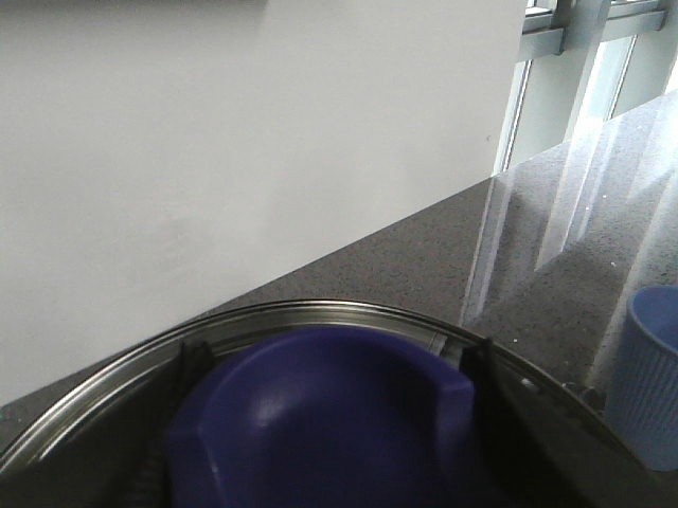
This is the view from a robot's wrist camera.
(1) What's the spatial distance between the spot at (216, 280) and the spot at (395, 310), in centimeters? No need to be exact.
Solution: about 32 centimeters
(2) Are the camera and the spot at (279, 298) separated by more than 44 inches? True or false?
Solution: false
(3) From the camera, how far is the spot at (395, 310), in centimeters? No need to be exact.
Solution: about 18 centimeters
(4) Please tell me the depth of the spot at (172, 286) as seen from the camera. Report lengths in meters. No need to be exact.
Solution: about 0.43 meters
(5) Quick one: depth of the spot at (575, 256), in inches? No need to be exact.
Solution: about 24 inches
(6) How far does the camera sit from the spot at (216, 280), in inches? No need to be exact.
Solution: about 18 inches
